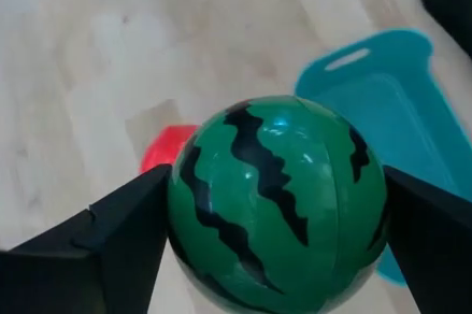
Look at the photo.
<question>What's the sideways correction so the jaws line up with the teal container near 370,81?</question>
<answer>right: 9.1 centimetres</answer>
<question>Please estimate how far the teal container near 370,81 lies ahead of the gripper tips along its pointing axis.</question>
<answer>approx. 18.9 centimetres</answer>
